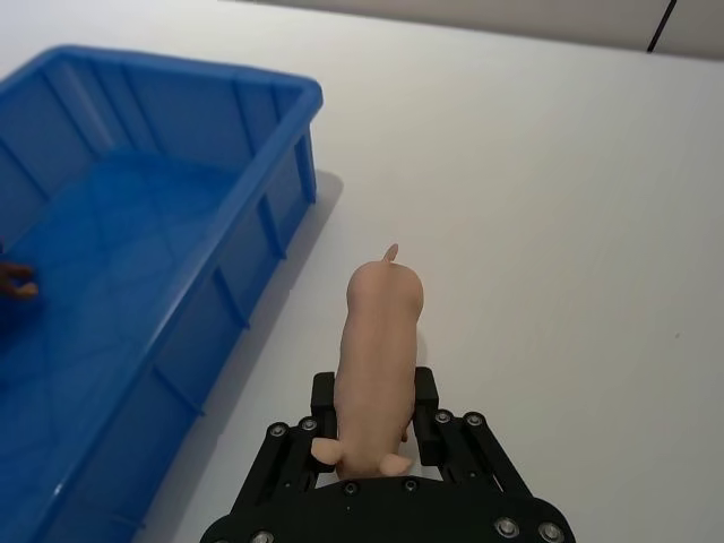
Looking through the camera, the surface at <513, 201> is about 27.9 centimetres away.
The vector from the surface at <593, 60> to the pink doll seen at <380, 338> has a length of 34.8 centimetres.
The camera is separated from the pink doll seen at <380, 338> by 15.9 centimetres.
The surface at <612, 278> and the surface at <654, 397> differ in depth, and the closer of them is the surface at <654, 397>.
